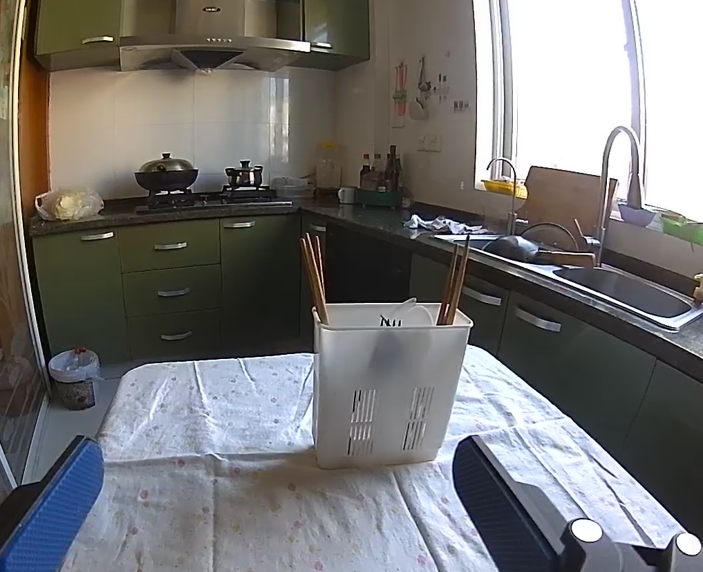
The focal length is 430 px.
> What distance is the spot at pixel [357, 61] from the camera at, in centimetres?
~226.9 centimetres
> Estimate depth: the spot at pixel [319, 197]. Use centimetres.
~244.2 centimetres
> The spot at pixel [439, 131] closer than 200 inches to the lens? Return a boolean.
true
